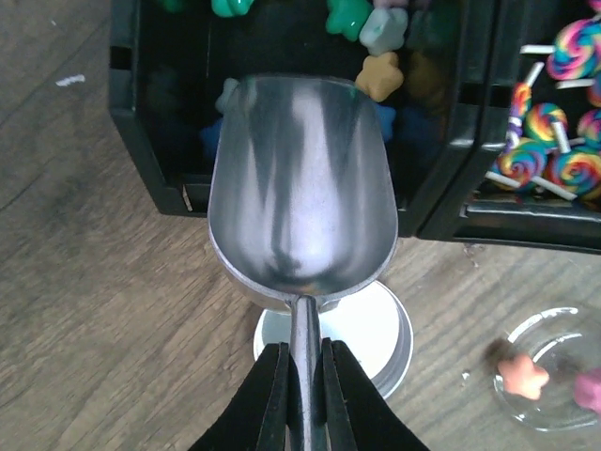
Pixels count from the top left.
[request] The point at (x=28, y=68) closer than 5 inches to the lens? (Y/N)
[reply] N
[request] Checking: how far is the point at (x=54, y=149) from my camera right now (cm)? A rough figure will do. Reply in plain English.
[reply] The point at (x=54, y=149) lies at roughly 20 centimeters from the camera.
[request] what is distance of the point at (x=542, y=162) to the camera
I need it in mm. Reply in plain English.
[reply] The range from the camera to the point at (x=542, y=162) is 180 millimeters.
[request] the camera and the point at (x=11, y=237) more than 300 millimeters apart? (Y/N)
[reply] N
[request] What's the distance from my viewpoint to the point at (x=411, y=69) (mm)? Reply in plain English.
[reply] The distance from the camera to the point at (x=411, y=69) is 165 millimeters.
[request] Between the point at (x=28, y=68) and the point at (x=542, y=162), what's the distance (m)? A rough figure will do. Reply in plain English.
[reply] From the point at (x=28, y=68) to the point at (x=542, y=162) it is 0.27 meters.
